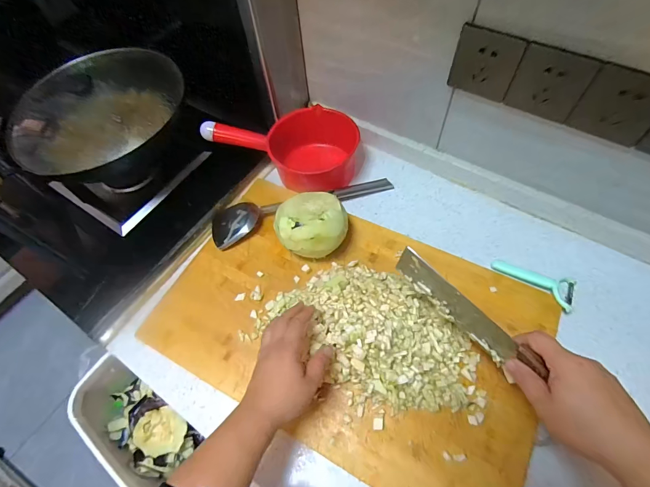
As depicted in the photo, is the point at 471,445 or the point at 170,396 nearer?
the point at 471,445

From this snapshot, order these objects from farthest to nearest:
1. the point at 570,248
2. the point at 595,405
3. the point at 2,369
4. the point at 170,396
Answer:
the point at 2,369, the point at 570,248, the point at 170,396, the point at 595,405

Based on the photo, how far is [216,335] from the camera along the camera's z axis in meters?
0.534

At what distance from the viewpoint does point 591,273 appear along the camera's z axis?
565 mm

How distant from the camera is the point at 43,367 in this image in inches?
56.46

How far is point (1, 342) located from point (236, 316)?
1.456 meters

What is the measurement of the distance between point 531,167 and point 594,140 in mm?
95

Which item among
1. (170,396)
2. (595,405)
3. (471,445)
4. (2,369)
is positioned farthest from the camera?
(2,369)

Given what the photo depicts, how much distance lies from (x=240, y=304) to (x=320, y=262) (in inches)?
5.71

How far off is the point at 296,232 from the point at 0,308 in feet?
5.477

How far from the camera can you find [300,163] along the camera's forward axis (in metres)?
0.667

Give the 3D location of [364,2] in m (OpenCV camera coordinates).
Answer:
(0.068, -0.411, 0.593)

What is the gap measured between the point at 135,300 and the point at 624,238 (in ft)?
2.711

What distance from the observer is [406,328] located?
0.479 m

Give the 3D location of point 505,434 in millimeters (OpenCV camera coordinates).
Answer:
(228, 242, 443)

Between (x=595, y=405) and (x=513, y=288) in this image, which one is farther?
(x=513, y=288)

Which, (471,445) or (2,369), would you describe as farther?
(2,369)

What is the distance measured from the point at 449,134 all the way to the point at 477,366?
38.9 centimetres

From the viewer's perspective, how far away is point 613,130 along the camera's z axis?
18.11 inches

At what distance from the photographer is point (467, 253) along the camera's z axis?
60.3 centimetres

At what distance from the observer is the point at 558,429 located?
30.1 centimetres

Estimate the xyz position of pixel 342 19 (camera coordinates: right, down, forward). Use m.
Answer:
(0.031, -0.398, 0.619)

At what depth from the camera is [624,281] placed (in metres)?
0.563
